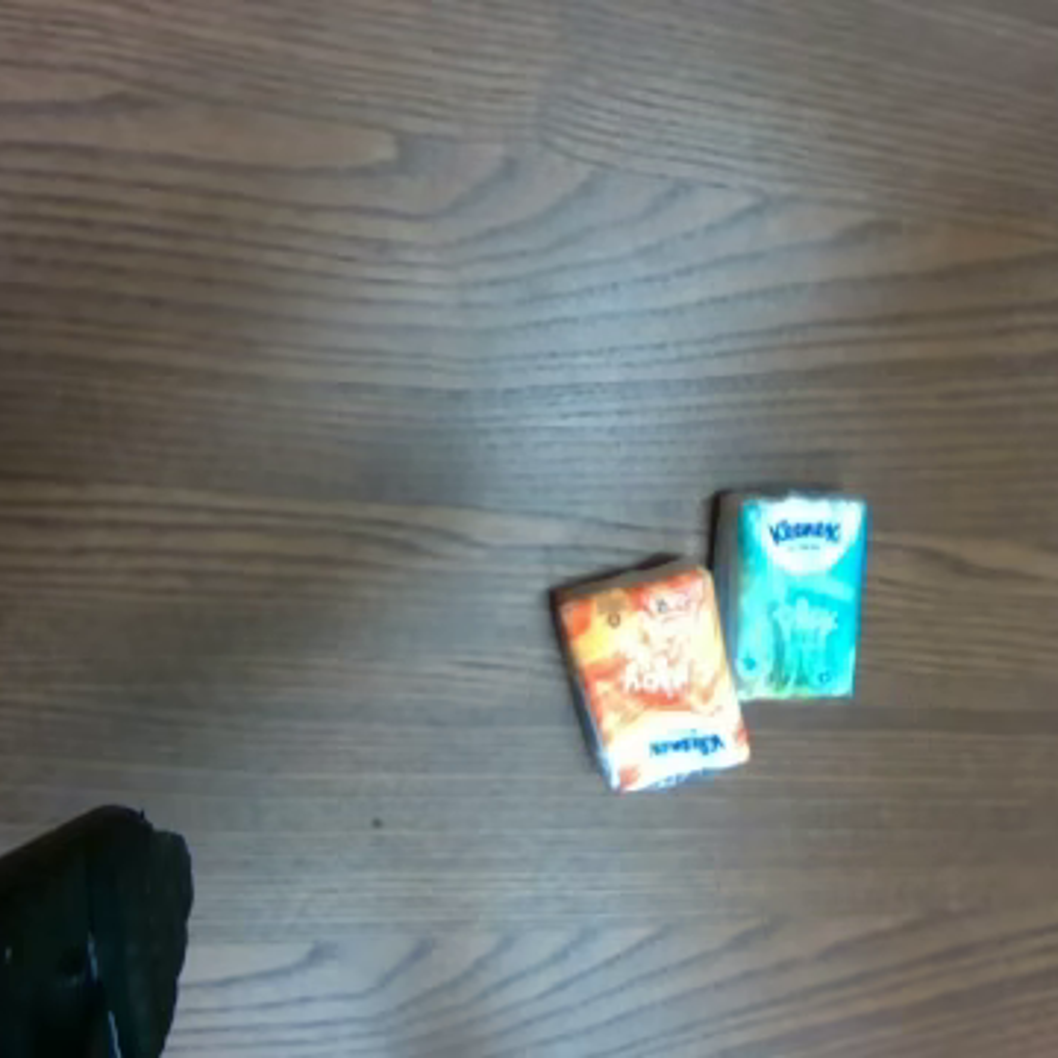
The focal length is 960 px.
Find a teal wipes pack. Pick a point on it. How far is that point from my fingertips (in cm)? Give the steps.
Where the fingertips would meet: at (615, 869), depth ≈ 9.5 cm
Teal wipes pack: at (792, 539), depth ≈ 33.6 cm
Ahead = object depth - fingertip depth = 33.6 - 9.5 = 24.1 cm
Right of the fingertips ≈ 5.9 cm
Down from the fingertips ≈ -3.1 cm
Distance = √(ahead² + right² + down²) = √(24.1² + 5.9² + (-3.1)²) = 25.0 cm
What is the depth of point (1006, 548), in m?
0.393
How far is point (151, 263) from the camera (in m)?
0.299
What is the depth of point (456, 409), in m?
0.329
